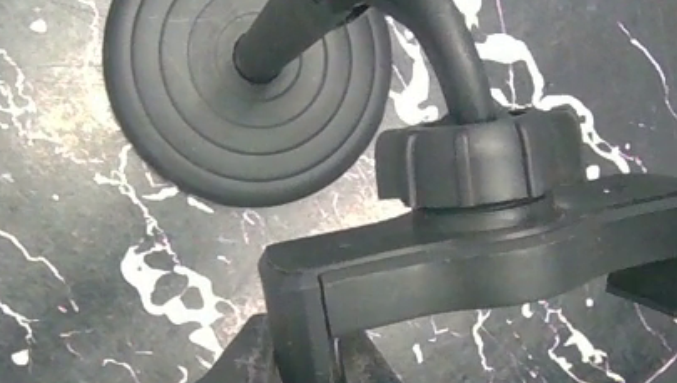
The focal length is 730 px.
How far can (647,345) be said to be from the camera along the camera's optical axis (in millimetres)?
347

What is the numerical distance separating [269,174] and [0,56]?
0.11 meters

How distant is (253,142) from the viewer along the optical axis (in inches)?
11.32

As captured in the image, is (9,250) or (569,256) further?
(9,250)

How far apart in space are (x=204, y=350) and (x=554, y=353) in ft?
0.53

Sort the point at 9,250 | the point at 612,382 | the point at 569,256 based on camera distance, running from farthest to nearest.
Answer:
1. the point at 612,382
2. the point at 9,250
3. the point at 569,256

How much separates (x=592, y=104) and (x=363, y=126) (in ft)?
0.36

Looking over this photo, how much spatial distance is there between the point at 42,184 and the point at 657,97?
27.2cm

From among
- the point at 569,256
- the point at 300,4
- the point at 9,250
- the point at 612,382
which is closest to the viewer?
the point at 569,256

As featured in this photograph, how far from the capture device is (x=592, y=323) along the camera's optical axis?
0.34 meters

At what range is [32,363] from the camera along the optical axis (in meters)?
0.27

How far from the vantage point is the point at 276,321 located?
0.12 m

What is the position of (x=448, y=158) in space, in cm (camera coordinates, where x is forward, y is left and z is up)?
(11.2, -1.7, 0.5)

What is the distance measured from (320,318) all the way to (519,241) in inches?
1.25

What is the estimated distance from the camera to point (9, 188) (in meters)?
0.27

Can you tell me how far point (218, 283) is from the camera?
293 millimetres

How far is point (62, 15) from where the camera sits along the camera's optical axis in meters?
0.28

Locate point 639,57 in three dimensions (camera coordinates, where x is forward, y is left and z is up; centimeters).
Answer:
(33.9, -13.7, 6.0)

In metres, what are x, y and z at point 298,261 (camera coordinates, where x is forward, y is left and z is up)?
(0.116, 0.006, -0.011)

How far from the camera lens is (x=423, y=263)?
4.24 inches

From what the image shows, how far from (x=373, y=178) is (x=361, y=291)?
200mm

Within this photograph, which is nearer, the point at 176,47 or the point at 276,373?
the point at 276,373

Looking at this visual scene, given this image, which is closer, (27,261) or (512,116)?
(512,116)
